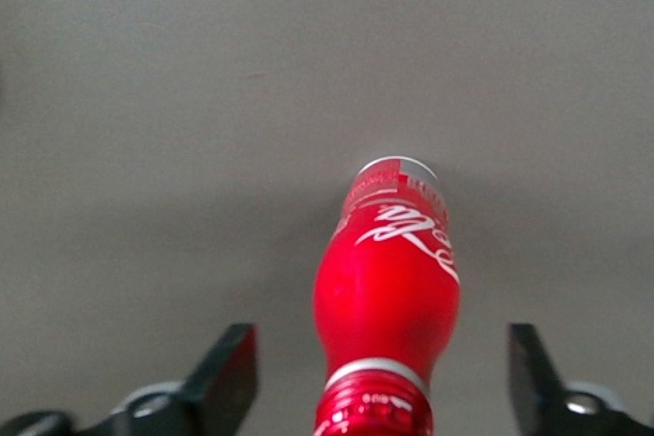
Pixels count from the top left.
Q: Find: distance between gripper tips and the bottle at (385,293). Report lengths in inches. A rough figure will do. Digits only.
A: 1
